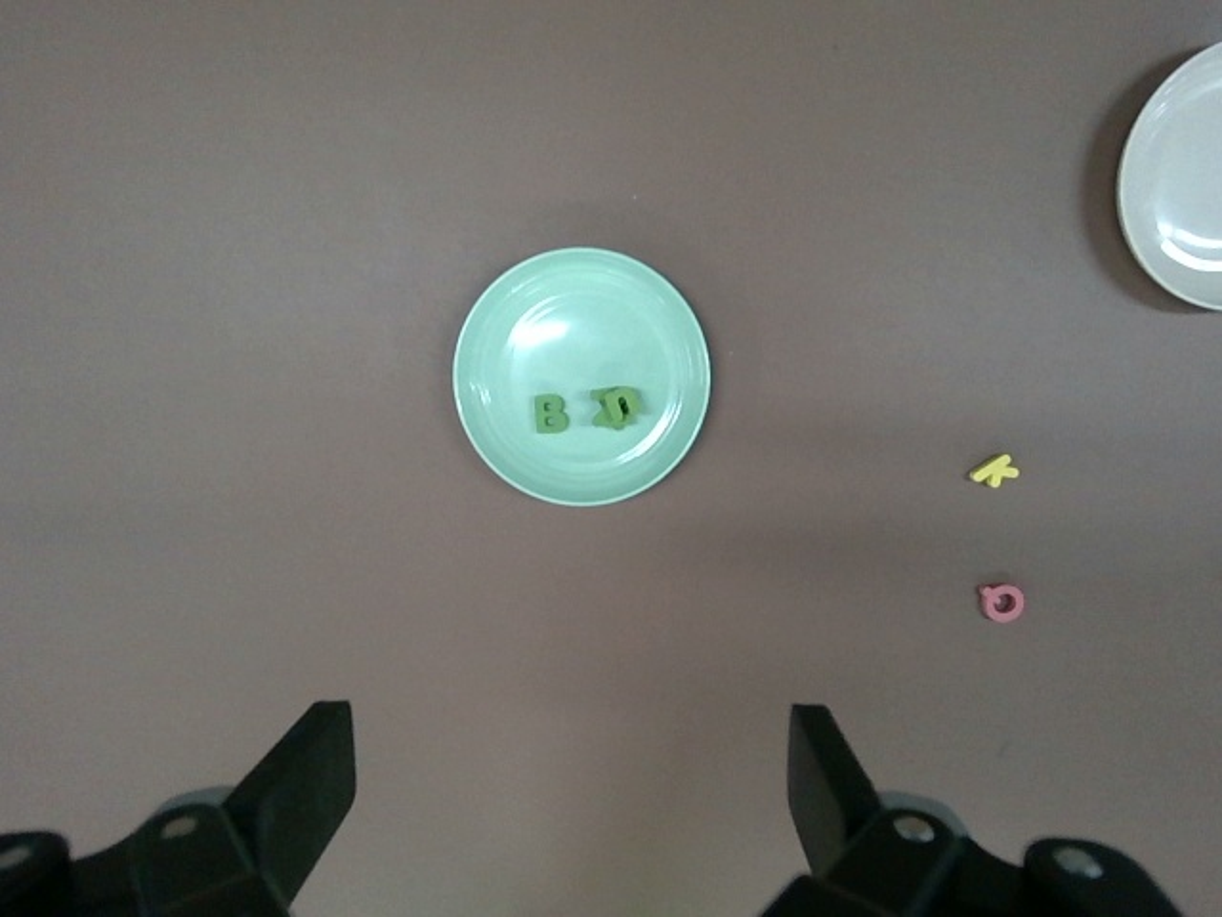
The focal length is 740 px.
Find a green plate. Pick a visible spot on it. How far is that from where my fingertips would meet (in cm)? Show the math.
Where the fingertips would meet: pixel (570, 746), depth ≈ 16.4 cm
Green plate: pixel (583, 352), depth ≈ 59.4 cm
Forward = object depth - fingertip depth = 59.4 - 16.4 = 43.0 cm
Right of the fingertips ≈ -1.7 cm
Down from the fingertips ≈ -15.4 cm
Total distance = sqrt(forward^2 + right^2 + down^2) = sqrt(43.0^2 + (-1.7)^2 + (-15.4)^2) = 45.7 cm
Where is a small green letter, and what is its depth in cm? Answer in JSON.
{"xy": [548, 405], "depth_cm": 59.9}
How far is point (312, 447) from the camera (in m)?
0.612
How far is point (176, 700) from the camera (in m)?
0.648
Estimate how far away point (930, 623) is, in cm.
63.3
